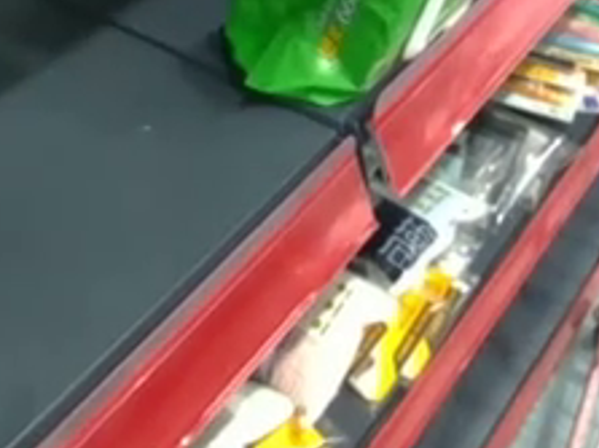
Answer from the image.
Q: I'm trying to figure out if the point at (x=189, y=336) or the point at (x=127, y=156) is closer to the camera. Which?
A: The point at (x=189, y=336)
Q: I'm trying to figure out if the point at (x=76, y=173) or the point at (x=132, y=417) is closer to the camera. Which?
A: The point at (x=132, y=417)
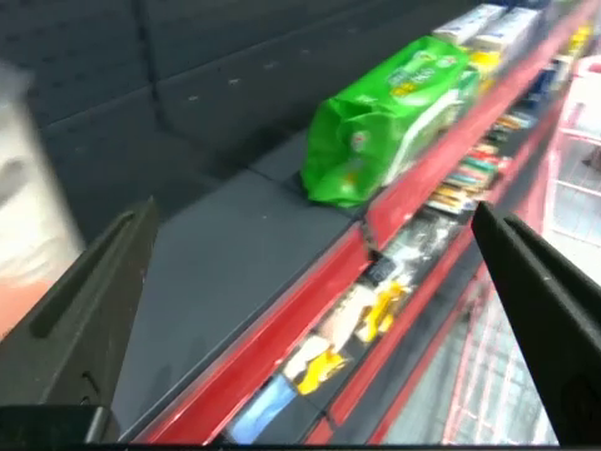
Q: I'm trying to figure out if the point at (x=521, y=232) or the point at (x=458, y=378) is closer to the camera. Which?
A: The point at (x=521, y=232)
Q: I'm trying to figure out if the point at (x=487, y=363) or the point at (x=108, y=48) is closer to the camera. Which?
A: The point at (x=108, y=48)
